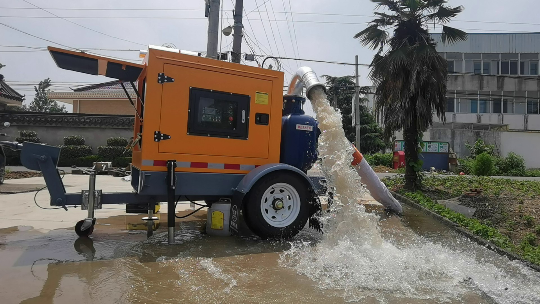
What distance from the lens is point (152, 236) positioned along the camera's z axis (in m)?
5.51

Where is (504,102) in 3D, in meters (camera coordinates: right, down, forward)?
(19.38, -4.09, 30.48)

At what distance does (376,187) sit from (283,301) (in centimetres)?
453

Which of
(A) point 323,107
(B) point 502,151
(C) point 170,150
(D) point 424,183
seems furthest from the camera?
(B) point 502,151

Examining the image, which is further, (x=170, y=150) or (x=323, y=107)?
(x=323, y=107)

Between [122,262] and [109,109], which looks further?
[109,109]

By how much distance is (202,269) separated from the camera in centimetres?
404

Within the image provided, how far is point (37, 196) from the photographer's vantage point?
9086mm

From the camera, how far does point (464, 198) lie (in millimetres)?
9031

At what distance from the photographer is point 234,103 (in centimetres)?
533

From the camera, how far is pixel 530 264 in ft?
14.9

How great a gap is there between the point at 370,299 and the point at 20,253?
4.18m

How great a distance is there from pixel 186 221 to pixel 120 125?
61.2ft

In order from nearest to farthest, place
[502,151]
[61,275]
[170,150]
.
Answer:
1. [61,275]
2. [170,150]
3. [502,151]

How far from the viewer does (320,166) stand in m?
5.84

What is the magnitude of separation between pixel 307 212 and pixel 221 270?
185cm

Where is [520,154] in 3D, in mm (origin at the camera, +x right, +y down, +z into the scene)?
(15890, 170, 23391)

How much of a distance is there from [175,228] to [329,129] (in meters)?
3.00

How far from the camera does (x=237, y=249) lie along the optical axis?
193 inches

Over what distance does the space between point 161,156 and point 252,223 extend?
1.54m

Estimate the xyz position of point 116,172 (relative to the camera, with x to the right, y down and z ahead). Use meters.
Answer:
(-2.74, 0.37, 6.55)

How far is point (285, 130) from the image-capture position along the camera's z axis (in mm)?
5730
